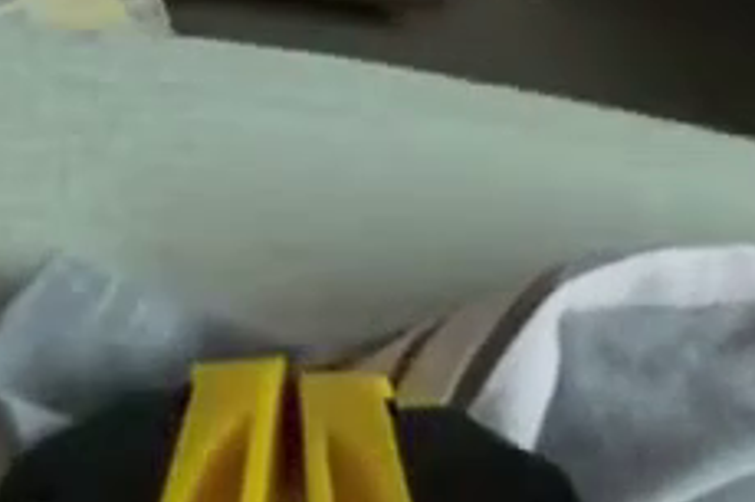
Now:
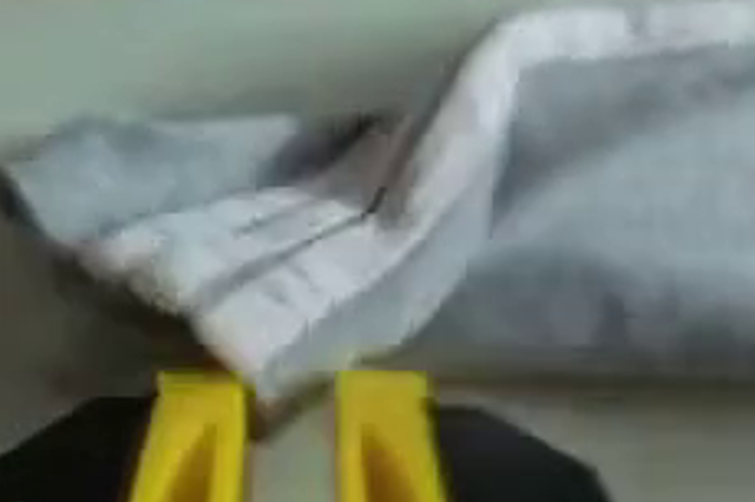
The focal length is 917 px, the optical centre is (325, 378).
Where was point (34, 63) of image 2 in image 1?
out of view
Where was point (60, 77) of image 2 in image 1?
[12, 132]
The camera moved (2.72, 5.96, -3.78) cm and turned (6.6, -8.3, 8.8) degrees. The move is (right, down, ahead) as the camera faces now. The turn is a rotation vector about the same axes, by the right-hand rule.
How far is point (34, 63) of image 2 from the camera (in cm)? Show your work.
Match in image 1: out of view, so can't triangulate
Estimated depth ≈ 23.6 cm
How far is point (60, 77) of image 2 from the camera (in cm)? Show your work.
Match in image 1: (12, 132)
Lens distortion: too large to triangulate
Estimated depth ≈ 23.3 cm
